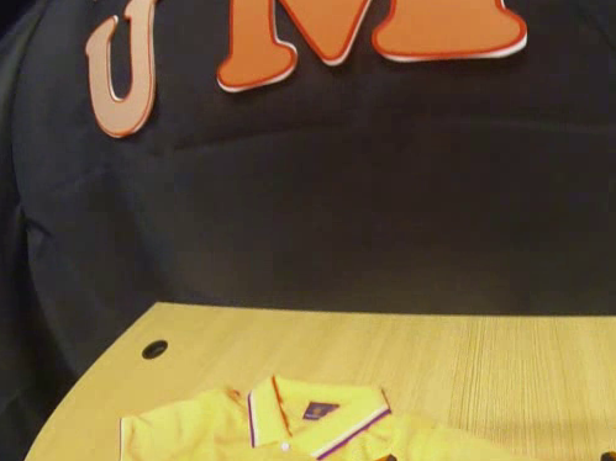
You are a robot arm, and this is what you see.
[request] please estimate depth for the spot at pixel (335, 27)
[reply] That's 369 mm.
[request] Estimate depth: the spot at pixel (572, 8).
[reply] Roughly 258 mm from the viewpoint.
[request] farther from camera: the spot at pixel (400, 322) than the spot at pixel (610, 419)?
[reply] yes
[request] which is deeper the spot at pixel (416, 104) or the spot at pixel (416, 243)
[reply] The spot at pixel (416, 243) is further away.
[request] What distance separates the spot at pixel (416, 104) from the spot at pixel (335, 27)?
[reply] Close to 133 mm.
[request] How far away does the spot at pixel (574, 379) sit from the point where this was shot?
[reply] Somewhere near 321 mm.
[request] What is the distance between the spot at pixel (400, 322) and the spot at pixel (610, 419), measured point to point?
[reply] The distance is about 326 mm.
[request] Can you estimate how far the spot at pixel (416, 243) is from the spot at pixel (574, 379)?
[reply] That's roughly 268 mm.
